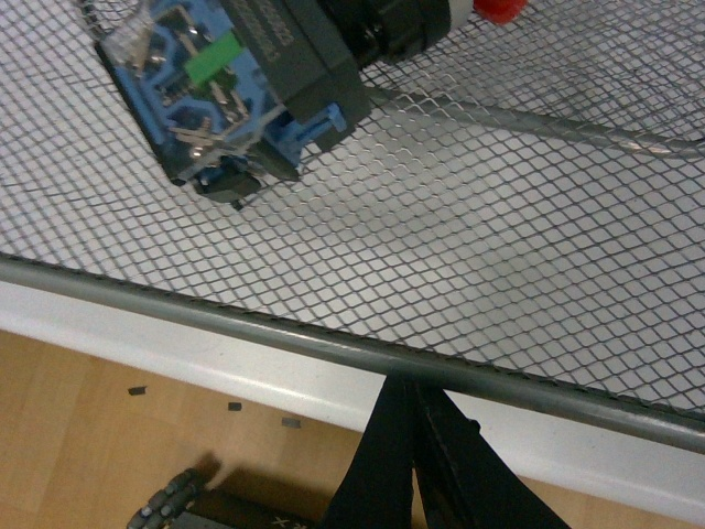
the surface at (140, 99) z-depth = 0.105 meters
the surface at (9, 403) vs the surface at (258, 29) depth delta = 0.871 meters
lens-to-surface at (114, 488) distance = 0.918 meters
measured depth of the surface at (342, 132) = 0.111 meters
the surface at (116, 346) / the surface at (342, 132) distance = 0.155 meters
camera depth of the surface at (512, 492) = 0.062 meters
